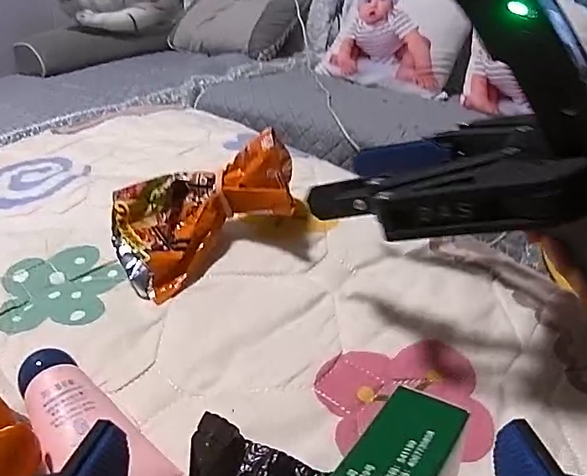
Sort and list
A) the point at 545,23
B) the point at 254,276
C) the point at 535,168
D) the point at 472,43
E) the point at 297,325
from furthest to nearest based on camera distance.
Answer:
the point at 472,43 → the point at 254,276 → the point at 297,325 → the point at 535,168 → the point at 545,23

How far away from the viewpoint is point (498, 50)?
0.17 meters

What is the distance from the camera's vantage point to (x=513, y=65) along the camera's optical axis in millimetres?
171

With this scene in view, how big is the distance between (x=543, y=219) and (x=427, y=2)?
1.35 metres

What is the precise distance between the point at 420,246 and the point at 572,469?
18.6 centimetres

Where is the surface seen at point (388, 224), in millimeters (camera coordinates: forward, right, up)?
(205, 38, 6)

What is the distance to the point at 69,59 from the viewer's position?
65.91 inches

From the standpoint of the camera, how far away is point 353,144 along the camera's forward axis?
101.3 cm

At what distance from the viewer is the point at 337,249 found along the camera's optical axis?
335mm

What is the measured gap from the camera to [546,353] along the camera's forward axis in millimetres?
243

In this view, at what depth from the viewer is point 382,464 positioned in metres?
0.12

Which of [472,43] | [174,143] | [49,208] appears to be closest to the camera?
[49,208]

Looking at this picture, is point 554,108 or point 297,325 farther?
point 297,325

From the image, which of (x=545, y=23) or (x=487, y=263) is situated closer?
(x=545, y=23)

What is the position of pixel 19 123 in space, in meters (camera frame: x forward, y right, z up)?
(1.082, -0.648, 0.283)

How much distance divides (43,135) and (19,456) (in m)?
0.49

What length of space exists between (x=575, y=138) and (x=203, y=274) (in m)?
0.23

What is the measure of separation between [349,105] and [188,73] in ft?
1.95

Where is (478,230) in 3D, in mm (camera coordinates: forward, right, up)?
(187, 70, 4)

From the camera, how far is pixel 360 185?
241mm

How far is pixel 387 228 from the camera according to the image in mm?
206

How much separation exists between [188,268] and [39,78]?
1670 mm

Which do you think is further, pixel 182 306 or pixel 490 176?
pixel 182 306
